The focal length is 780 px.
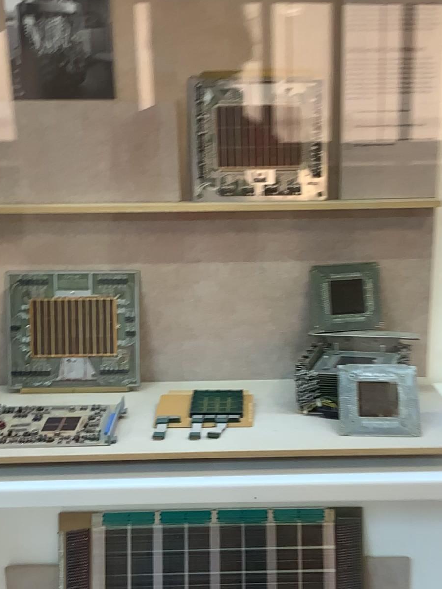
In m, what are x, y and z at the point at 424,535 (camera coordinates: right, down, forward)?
(0.36, 0.43, 1.35)

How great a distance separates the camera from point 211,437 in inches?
40.2

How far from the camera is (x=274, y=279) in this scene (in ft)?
4.03

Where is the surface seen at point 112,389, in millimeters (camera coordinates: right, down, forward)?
(-169, 149, 1227)

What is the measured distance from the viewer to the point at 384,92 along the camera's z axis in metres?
1.15

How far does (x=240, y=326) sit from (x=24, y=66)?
1.66 ft

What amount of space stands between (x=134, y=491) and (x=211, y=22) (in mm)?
681

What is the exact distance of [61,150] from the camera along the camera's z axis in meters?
1.19

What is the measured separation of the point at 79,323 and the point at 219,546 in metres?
0.46

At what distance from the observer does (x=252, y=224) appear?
121cm

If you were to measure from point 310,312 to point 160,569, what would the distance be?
526 millimetres

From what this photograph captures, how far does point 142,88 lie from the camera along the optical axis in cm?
118

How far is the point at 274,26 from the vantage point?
1154 mm

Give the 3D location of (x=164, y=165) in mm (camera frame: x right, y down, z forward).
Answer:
(-87, -198, 1212)

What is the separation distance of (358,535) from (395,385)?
41cm

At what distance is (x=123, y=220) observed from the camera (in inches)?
47.9

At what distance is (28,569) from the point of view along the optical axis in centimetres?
140
